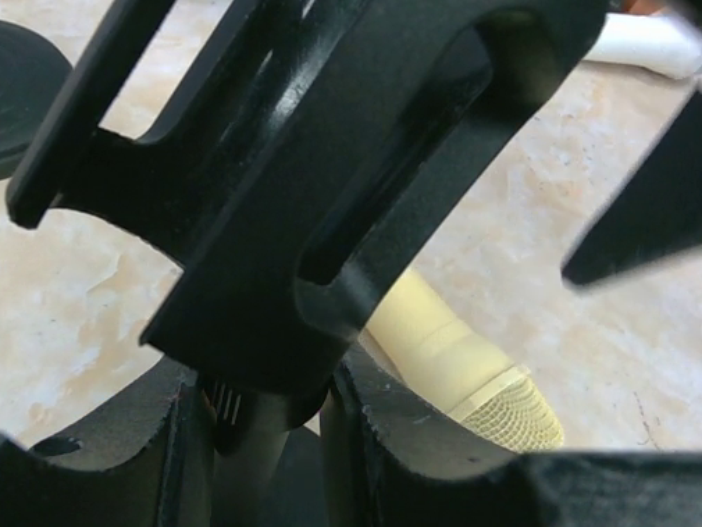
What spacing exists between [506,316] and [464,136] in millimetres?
250

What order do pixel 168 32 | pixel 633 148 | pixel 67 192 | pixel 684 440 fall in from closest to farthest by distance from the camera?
pixel 67 192
pixel 684 440
pixel 168 32
pixel 633 148

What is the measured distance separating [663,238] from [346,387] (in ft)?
0.450

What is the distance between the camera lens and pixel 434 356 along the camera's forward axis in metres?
0.256

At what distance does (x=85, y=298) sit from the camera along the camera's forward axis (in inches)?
10.07

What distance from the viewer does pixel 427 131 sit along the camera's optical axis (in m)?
0.080

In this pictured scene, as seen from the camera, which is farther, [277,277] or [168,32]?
[168,32]

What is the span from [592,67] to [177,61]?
319 millimetres

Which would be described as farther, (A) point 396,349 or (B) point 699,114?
(A) point 396,349

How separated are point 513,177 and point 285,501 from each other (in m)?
0.257

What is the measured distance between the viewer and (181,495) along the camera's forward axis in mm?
69

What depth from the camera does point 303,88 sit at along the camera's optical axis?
2.91 inches

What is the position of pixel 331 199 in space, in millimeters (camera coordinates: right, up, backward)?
(-3, 8, -76)

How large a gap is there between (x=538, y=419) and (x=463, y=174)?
0.183 m

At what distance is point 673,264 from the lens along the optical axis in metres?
0.384

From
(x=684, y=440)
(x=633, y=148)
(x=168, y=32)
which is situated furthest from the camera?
(x=633, y=148)

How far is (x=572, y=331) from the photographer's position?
331 mm

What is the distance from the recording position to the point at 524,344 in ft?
1.041

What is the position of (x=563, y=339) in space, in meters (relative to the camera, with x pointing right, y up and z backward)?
(0.108, -0.039, -0.326)

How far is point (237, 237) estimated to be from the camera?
0.073 m

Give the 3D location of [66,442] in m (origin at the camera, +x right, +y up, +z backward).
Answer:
(-0.036, -0.022, -0.071)

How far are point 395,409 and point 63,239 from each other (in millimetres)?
227

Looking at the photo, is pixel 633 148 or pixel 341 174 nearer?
pixel 341 174
